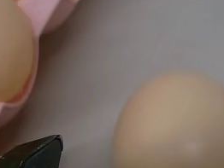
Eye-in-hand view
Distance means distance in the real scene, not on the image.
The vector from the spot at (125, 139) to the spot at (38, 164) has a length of 2.4cm.
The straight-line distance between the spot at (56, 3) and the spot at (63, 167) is 5.2cm.
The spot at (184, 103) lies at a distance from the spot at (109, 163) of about 3.5cm.
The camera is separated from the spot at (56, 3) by 11.1cm.
